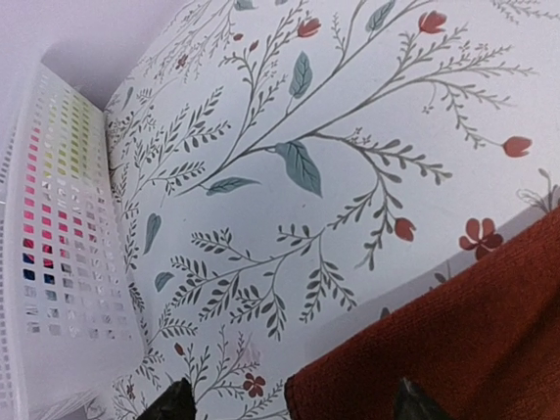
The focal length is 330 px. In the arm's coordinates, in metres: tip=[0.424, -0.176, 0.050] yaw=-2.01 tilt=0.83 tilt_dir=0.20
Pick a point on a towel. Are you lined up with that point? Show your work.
Towel: pixel (505, 345)
Going straight down, the gripper lands at: (335, 379)
Error right in the image ≈ 0.062 m
Error up in the image ≈ 0.011 m
Image right, in the arm's axes = (cos(yaw), sin(yaw)) = (cos(-2.01), sin(-2.01)) = (-0.425, -0.905)
Image up, in the arm's axes = (-sin(yaw), cos(yaw)) = (0.905, -0.425)
Move = error right * image right + error up * image up = 0.062 * (-0.425, -0.905) + 0.011 * (0.905, -0.425) = (-0.016, -0.061) m
Goal = tip + move = (0.424, -0.176) + (-0.016, -0.061) = (0.408, -0.237) m
Distance to move = sqrt((-0.016)^2 + (-0.061)^2) = 0.063 m
Lined up (within 0.02 m)? 0.063 >= 0.02, so no
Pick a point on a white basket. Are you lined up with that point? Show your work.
White basket: pixel (62, 337)
Going straight down, the gripper lands at: (335, 379)
Error right in the image ≈ -0.135 m
Error up in the image ≈ 0.004 m
Image right, in the arm's axes = (cos(yaw), sin(yaw)) = (cos(-2.01), sin(-2.01)) = (-0.425, -0.905)
Image up, in the arm's axes = (-sin(yaw), cos(yaw)) = (0.905, -0.425)
Move = error right * image right + error up * image up = -0.135 * (-0.425, -0.905) + 0.004 * (0.905, -0.425) = (0.061, 0.120) m
Goal = tip + move = (0.424, -0.176) + (0.061, 0.120) = (0.485, -0.056) m
Distance to move = sqrt(0.061^2 + 0.120^2) = 0.135 m
Lined up (within 0.02 m)? 0.135 >= 0.02, so no
